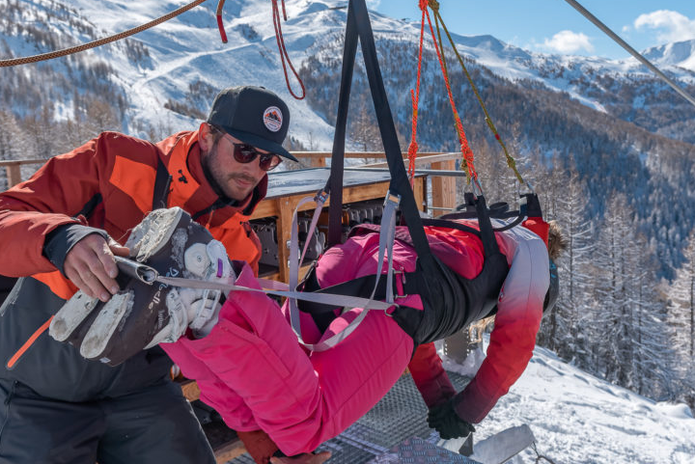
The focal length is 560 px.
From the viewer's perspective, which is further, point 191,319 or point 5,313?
point 5,313

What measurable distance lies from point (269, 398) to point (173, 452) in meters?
0.88

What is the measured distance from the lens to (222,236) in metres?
2.65

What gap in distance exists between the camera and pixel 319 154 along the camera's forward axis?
7.86 m

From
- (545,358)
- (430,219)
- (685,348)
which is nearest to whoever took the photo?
(430,219)

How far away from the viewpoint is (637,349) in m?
37.8

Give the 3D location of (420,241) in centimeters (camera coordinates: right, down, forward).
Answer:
(29, 4, 222)

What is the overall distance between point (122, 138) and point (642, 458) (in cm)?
643

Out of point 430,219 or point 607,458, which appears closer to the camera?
point 430,219

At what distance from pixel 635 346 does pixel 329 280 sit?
41318 mm

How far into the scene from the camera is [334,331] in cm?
233

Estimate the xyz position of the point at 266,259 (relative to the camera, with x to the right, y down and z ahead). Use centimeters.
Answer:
(-65, 21, 461)

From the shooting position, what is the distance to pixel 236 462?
12.7 feet

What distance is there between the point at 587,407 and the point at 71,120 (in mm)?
78653

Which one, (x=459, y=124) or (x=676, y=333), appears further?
(x=676, y=333)

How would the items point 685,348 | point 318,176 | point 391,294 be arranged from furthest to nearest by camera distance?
point 685,348, point 318,176, point 391,294

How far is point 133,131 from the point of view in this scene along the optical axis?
2941 inches

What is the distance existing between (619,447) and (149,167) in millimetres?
6207

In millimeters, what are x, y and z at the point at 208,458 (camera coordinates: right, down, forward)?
(-622, 1023, 2633)

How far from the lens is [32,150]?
172ft

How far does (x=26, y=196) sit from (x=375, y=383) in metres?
1.46

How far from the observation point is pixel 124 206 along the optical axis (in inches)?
90.3

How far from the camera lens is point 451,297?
2423 millimetres
